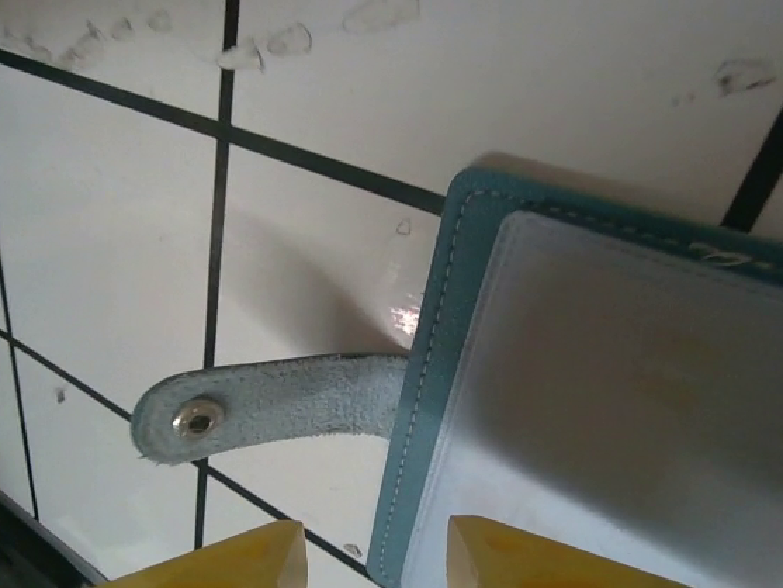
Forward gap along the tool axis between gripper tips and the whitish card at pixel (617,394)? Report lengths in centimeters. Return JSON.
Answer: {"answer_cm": 1.1}
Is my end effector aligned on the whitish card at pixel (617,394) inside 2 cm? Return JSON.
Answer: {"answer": false}
